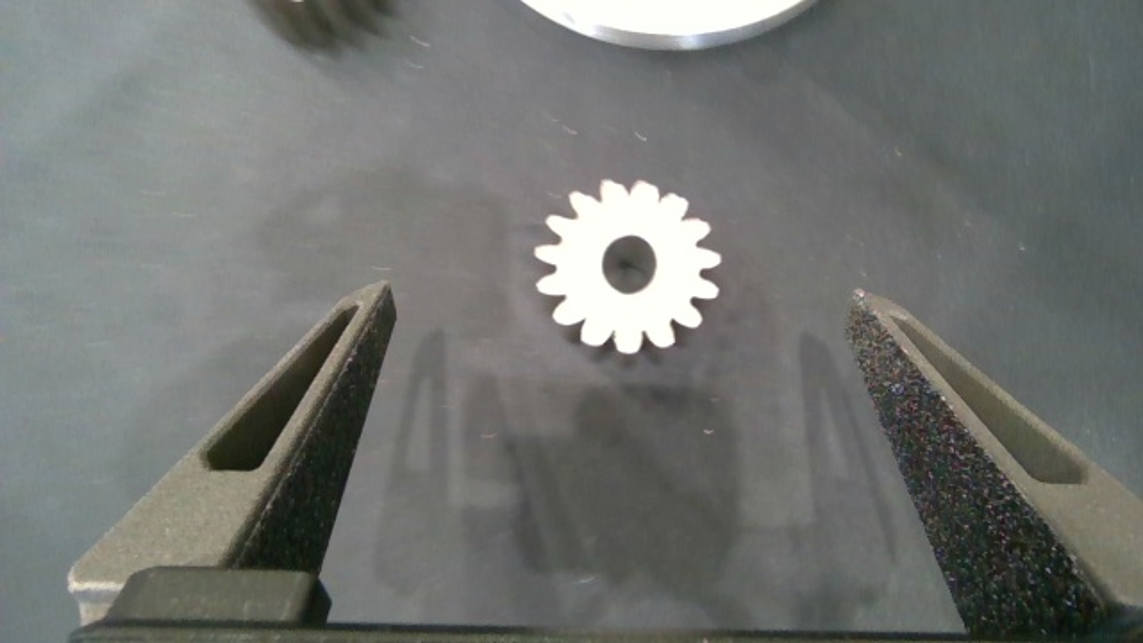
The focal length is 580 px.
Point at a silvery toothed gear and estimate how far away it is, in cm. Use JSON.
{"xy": [633, 220], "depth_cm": 14.0}
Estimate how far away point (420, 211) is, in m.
0.166
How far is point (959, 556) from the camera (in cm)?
8.5
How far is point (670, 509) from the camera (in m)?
0.152
